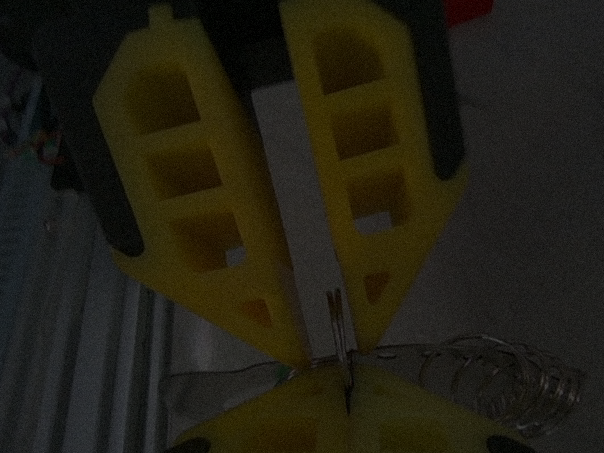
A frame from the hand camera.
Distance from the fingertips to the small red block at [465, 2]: 0.420m.
